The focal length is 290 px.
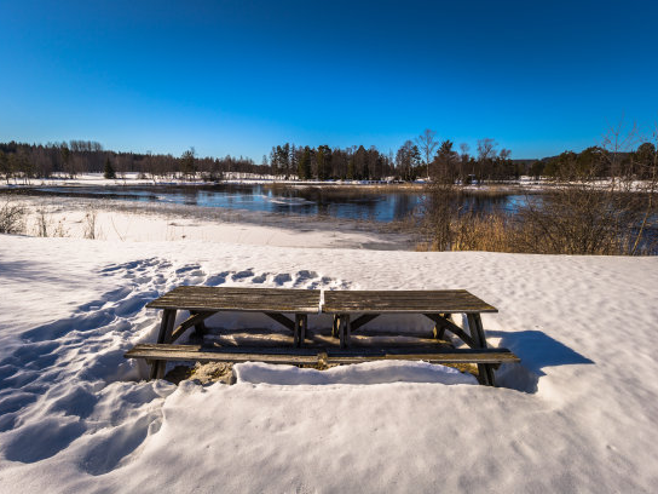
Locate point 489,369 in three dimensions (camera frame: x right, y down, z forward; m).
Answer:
(1.61, 1.23, 2.93)

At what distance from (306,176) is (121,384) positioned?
80036 mm

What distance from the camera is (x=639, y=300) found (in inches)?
175

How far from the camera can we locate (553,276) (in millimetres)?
5580

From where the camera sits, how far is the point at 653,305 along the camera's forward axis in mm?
4289

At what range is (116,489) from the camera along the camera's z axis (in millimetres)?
1498

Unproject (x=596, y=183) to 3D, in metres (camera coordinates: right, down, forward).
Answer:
(8.53, -2.03, 9.39)

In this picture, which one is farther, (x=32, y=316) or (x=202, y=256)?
(x=202, y=256)

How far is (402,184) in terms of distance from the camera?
63115 millimetres

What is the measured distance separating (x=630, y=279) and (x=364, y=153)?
7888 cm

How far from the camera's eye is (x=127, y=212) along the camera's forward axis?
18.6m

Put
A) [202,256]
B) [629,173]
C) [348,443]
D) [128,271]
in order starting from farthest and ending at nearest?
[629,173], [202,256], [128,271], [348,443]

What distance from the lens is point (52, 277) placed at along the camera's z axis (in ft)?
15.1

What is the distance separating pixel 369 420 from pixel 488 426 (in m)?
0.83

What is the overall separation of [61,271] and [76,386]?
145 inches

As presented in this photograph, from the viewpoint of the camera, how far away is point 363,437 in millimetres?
1904

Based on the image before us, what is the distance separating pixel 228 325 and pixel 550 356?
154 inches

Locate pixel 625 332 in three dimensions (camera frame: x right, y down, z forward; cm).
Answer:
(357, 103, 355)

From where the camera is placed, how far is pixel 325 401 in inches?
86.6

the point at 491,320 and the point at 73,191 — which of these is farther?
the point at 73,191

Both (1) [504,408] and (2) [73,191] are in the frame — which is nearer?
(1) [504,408]

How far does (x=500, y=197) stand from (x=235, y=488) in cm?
3890

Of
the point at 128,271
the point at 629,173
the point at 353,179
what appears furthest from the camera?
the point at 353,179
